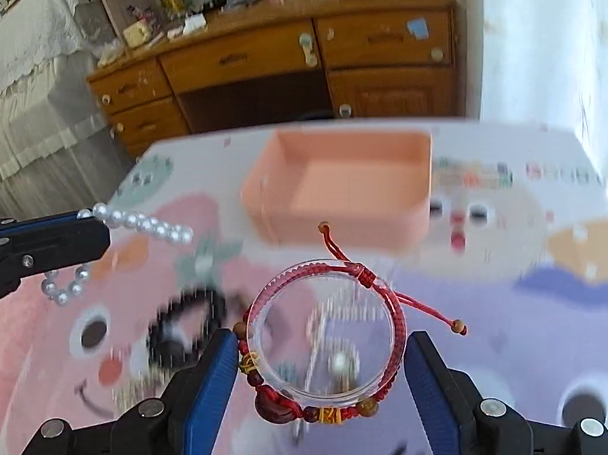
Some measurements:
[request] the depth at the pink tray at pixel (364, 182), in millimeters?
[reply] 379
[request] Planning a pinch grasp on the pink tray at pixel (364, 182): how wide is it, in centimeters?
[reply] 18.9
